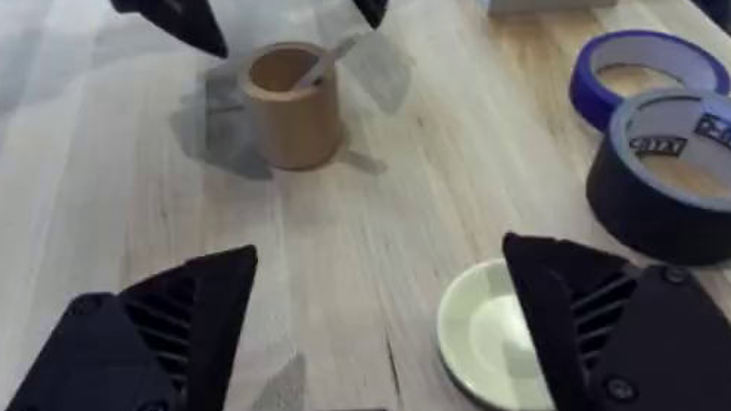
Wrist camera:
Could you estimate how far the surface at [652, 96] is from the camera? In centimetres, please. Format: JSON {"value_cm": 30.0}
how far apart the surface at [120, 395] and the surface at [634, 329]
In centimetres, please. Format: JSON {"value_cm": 11.1}
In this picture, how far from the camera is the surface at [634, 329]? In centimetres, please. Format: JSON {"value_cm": 12.0}
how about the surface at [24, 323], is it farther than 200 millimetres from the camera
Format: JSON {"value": true}
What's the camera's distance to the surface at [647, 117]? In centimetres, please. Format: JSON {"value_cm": 30.4}
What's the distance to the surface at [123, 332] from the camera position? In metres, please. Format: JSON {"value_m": 0.128}
